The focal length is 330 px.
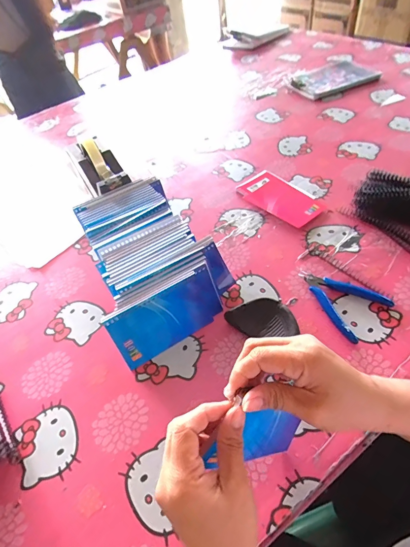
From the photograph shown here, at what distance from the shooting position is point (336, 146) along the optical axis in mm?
721

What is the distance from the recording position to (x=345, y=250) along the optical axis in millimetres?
520

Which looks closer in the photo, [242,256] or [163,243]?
[163,243]

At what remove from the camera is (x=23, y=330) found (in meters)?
0.498

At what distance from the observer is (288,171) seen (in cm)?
66.9

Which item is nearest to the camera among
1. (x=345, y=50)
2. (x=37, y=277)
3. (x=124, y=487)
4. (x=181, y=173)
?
(x=124, y=487)

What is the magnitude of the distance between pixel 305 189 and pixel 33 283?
20.24 inches

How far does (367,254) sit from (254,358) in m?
0.351

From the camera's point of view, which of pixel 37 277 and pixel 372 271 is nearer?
pixel 372 271

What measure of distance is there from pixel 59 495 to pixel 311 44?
4.588 feet

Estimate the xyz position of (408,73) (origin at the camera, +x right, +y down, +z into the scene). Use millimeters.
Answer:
(562, -553, 909)

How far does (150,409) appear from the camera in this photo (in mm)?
399

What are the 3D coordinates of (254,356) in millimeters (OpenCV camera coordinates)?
(37, 63, 248)

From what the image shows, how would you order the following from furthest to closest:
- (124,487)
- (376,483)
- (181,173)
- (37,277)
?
(181,173), (37,277), (376,483), (124,487)

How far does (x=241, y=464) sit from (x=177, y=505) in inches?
2.01

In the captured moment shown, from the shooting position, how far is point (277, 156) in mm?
717

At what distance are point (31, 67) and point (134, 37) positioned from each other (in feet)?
2.269

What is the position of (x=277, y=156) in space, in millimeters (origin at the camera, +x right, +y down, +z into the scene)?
(157, -253, 717)

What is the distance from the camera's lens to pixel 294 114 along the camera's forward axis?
82.5 centimetres

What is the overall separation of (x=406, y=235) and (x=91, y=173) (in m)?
0.554

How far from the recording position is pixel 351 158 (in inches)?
26.67

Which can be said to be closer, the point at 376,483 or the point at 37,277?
the point at 376,483

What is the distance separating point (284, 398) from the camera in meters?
0.247
